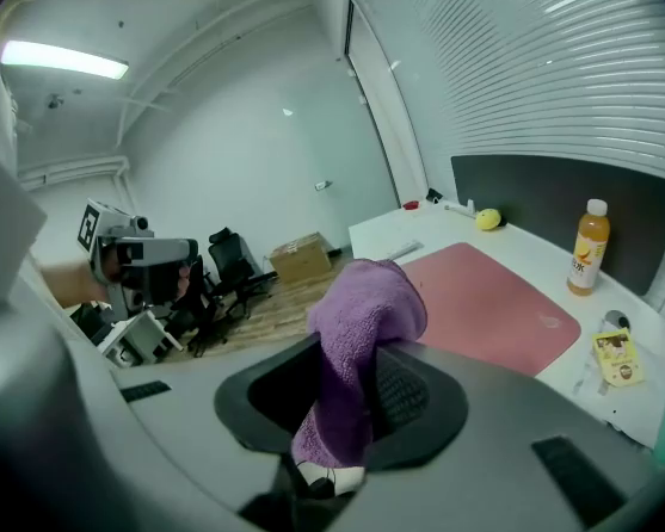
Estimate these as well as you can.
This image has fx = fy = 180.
Operator: In this image, which is closer: point (476, 285) or point (234, 110)?
Robot: Point (476, 285)
Operator: Does point (232, 322) lie farther from the camera than point (176, 248)?
Robot: Yes
Operator: Let me know the depth of point (266, 226).
Robot: ~2.42 m
Operator: closer one? point (331, 193) / point (196, 248)
Robot: Point (196, 248)
